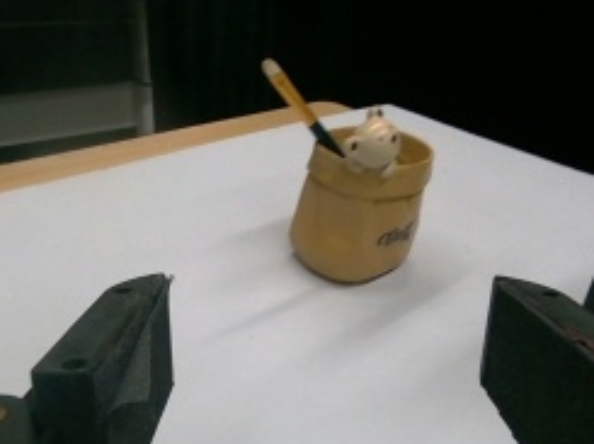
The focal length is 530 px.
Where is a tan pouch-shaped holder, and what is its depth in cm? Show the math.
Location: (360, 207)
Endpoints: (302, 190), (417, 218)
Apparent size = √((417 - 302)² + (218 - 190)²) = 118 px
Actual size ≈ 7.3 cm
Distance from the camera = focal length · actual size / apparent size = 530 · 7.3 / 118 = 32.8 cm
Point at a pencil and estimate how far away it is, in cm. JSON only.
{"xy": [277, 76], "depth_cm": 28.4}
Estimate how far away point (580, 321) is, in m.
0.083
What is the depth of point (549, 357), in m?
0.082
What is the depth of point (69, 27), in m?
1.538
